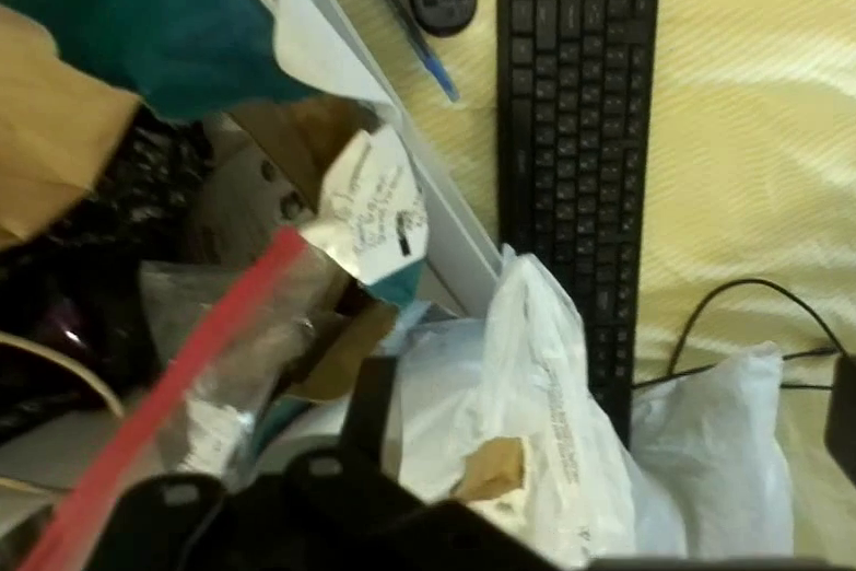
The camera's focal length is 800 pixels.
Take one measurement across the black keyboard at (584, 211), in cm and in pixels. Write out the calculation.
Physical span ~ 13.0 cm
Edges: (500, 211), (642, 211)
Span in pixels = 642 - 500 = 142 px
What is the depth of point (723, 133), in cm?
72.8
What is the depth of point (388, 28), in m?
0.61
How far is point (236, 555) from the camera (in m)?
0.11
